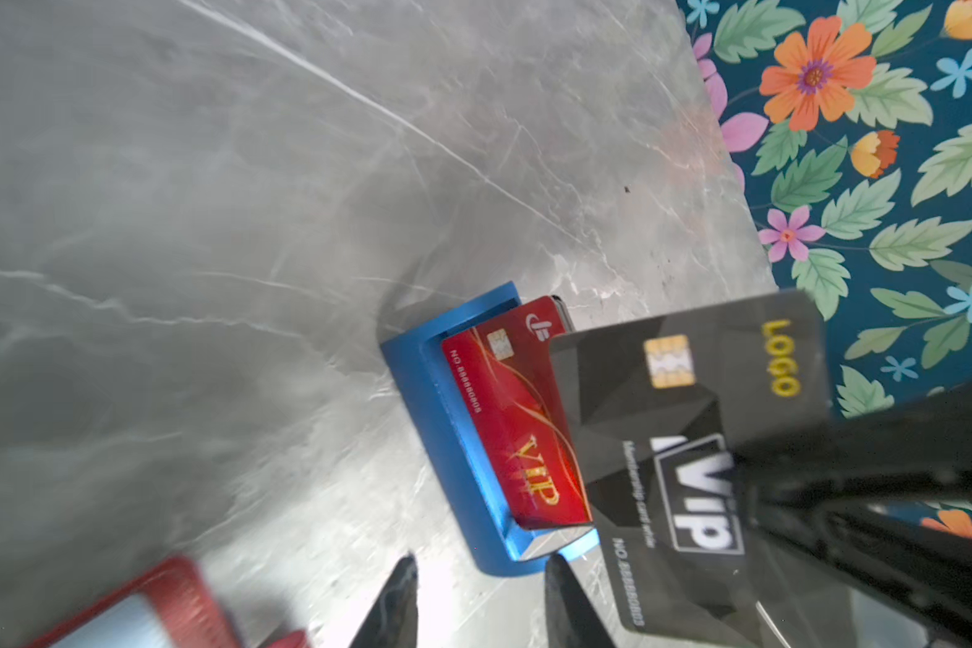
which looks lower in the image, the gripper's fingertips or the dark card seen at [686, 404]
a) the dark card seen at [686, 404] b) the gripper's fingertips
b) the gripper's fingertips

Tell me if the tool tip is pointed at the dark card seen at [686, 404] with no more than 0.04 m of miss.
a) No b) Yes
a) No

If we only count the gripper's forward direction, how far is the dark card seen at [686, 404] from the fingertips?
1.5 cm

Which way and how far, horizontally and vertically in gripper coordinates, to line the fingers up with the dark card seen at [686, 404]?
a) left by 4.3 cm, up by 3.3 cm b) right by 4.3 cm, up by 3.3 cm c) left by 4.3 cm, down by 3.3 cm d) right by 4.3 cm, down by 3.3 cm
b) right by 4.3 cm, up by 3.3 cm

